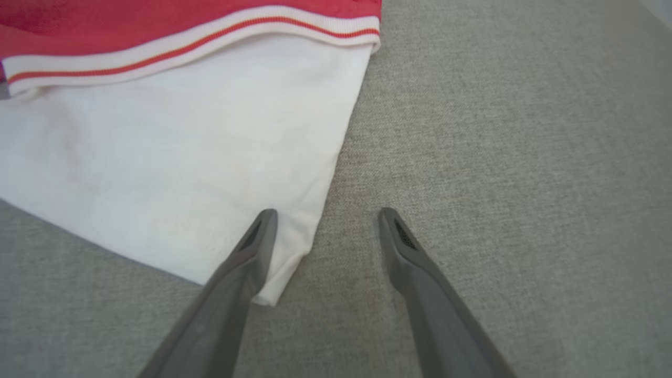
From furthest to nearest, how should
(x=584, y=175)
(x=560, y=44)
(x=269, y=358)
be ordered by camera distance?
(x=560, y=44) > (x=584, y=175) > (x=269, y=358)

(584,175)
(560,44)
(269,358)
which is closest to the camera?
(269,358)

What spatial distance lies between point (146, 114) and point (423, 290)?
0.128m

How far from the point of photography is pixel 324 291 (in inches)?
3.62

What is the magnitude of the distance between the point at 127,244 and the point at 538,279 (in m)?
0.154

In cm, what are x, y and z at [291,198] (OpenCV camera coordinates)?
(-1.8, -0.4, 10.0)

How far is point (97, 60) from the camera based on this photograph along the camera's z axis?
4.38 inches

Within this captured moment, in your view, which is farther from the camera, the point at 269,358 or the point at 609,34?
the point at 609,34

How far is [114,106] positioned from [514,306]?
0.179 meters

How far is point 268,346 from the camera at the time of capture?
87 mm

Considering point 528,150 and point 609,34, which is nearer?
point 528,150

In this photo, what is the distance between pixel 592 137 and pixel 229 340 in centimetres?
17.0

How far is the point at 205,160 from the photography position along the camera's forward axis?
10.2cm

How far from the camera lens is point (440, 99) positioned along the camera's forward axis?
11.8 cm

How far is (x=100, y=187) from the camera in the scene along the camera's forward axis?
0.330 feet

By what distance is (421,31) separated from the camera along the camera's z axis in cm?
13.5

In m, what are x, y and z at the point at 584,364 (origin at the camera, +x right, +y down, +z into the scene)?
(0.087, 0.055, 0.085)

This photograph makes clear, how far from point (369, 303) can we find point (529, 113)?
0.376 ft

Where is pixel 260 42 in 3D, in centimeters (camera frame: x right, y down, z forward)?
(-3.7, -8.0, 12.1)

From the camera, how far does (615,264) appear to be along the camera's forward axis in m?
0.095

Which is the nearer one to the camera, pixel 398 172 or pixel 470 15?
pixel 398 172

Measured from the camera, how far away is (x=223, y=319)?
65mm
